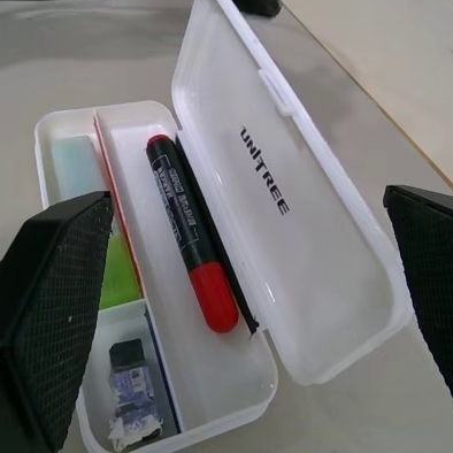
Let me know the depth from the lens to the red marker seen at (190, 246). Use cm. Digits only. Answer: 22.5
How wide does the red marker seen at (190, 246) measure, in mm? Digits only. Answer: 17
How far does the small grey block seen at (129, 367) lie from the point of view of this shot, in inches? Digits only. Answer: 7.3
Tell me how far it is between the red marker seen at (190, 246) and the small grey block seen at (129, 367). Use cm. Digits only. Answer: 6.3
